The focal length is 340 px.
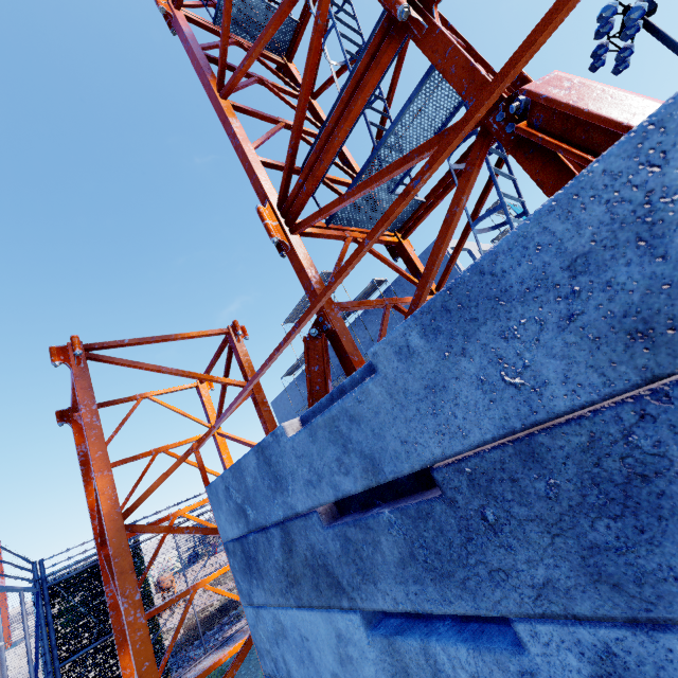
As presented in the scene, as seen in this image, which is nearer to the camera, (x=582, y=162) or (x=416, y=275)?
(x=582, y=162)

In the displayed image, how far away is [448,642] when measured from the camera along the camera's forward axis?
1300mm

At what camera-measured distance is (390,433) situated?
1383 mm

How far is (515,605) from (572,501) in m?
0.44

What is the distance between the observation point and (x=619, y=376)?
82cm

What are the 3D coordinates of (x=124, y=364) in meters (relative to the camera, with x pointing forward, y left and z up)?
(4.97, 3.14, -0.38)

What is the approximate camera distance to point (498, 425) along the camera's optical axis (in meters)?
1.05

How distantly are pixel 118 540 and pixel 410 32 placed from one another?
572 centimetres

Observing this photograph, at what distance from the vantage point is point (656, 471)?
0.79 meters

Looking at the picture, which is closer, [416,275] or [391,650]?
[391,650]

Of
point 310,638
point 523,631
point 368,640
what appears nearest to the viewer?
point 523,631

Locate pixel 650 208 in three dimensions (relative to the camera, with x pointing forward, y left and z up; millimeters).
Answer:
(740, -681, 286)

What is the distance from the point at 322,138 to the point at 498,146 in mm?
2388

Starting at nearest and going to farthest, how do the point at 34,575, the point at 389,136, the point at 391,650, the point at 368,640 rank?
1. the point at 391,650
2. the point at 368,640
3. the point at 389,136
4. the point at 34,575

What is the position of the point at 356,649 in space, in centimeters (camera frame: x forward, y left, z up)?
(174, -9, -160)

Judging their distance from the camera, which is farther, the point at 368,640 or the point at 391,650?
the point at 368,640

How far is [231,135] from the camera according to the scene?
4.73 m

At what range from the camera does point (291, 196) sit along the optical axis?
398 cm

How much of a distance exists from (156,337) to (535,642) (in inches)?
224

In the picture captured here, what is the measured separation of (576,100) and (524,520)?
6.44ft

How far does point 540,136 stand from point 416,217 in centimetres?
358

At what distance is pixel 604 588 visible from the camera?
90cm

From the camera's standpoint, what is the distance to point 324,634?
1.95 metres
